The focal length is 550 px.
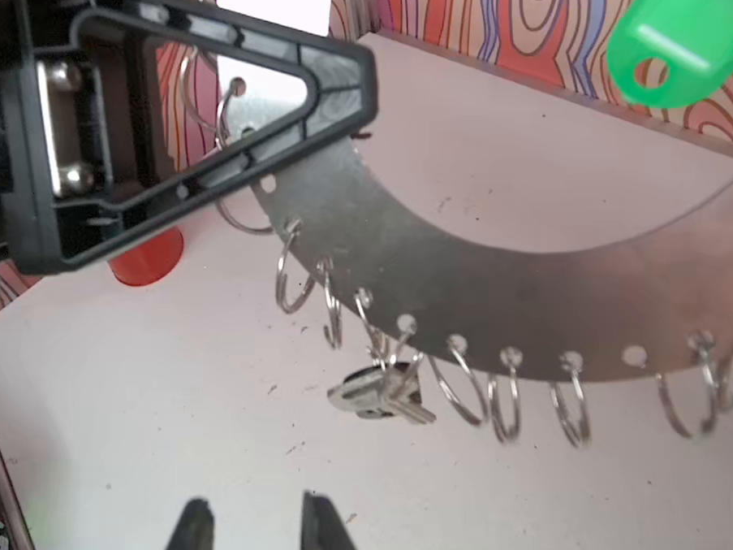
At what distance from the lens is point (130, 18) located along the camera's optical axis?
10.3cm

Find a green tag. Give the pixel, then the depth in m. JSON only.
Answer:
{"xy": [684, 25], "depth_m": 0.111}

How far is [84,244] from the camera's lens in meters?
0.115

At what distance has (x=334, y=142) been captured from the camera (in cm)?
12.1

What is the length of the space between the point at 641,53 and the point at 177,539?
0.117 m

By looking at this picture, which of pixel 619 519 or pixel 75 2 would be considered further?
pixel 619 519

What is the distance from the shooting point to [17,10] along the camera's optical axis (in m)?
0.097

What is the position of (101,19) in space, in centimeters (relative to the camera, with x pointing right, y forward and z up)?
(-5.7, 10.4, 5.1)

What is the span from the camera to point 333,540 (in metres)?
0.085

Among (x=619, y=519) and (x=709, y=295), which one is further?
(x=619, y=519)

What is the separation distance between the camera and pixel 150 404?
0.507 metres

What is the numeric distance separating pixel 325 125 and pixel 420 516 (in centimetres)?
37.7

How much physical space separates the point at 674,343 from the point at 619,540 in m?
0.350

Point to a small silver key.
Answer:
(380, 395)

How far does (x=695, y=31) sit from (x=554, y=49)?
0.654 metres

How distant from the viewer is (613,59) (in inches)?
4.75

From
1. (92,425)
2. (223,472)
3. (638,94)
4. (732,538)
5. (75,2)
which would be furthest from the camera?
(92,425)

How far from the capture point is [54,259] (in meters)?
0.110

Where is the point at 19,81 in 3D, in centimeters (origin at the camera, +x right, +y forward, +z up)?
(-7.4, 10.1, 3.8)
